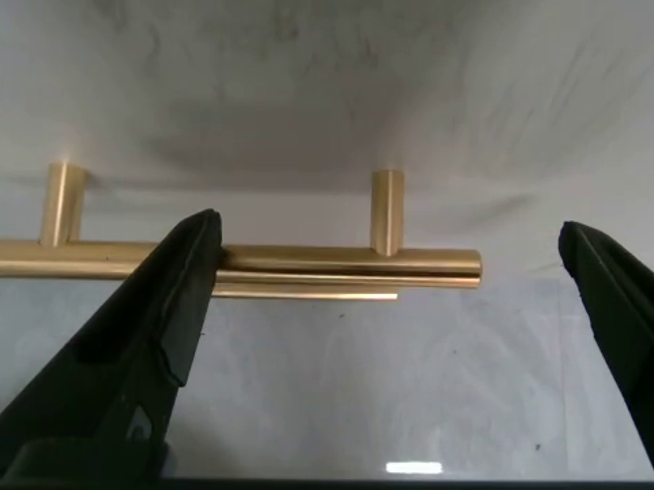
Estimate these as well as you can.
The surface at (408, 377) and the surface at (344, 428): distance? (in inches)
3.7 inches
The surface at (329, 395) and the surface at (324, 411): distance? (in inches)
0.8 inches
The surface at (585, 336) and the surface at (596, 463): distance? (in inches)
5.7 inches
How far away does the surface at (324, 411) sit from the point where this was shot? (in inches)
20.7 inches
